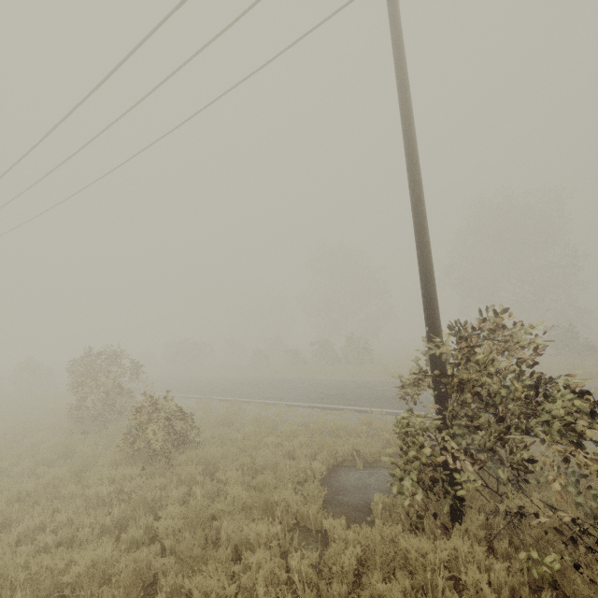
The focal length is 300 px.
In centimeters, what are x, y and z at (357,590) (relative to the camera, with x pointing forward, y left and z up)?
(411, -80, -401)

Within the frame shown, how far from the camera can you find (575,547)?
4277 mm

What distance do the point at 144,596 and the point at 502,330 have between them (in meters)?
6.73

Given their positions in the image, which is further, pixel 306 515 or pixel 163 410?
pixel 163 410

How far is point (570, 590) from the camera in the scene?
12.4 ft

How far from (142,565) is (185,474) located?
9.11 feet

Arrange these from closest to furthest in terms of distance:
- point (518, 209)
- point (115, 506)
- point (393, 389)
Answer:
1. point (115, 506)
2. point (393, 389)
3. point (518, 209)

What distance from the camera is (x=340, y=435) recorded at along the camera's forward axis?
9.64m

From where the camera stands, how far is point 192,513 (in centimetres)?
548

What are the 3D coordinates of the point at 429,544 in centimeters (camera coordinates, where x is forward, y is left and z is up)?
(403, -176, -330)

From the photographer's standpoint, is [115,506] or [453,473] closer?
[453,473]

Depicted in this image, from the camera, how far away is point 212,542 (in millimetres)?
5352

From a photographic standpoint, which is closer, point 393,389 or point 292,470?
point 292,470

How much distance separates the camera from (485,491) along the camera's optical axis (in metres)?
5.42

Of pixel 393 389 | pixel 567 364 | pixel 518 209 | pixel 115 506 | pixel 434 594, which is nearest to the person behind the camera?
pixel 434 594

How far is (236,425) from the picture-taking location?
1124cm

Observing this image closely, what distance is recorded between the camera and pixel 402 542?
420 cm

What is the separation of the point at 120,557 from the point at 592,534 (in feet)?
22.6

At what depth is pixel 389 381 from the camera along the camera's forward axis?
57.9 feet
